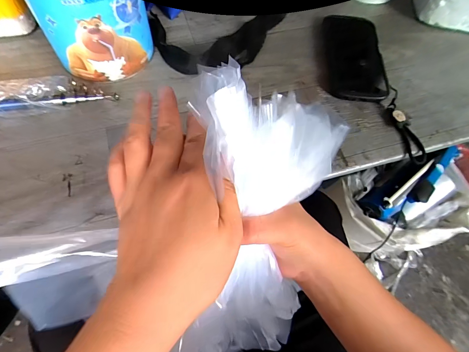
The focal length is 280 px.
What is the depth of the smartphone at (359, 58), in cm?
42.4
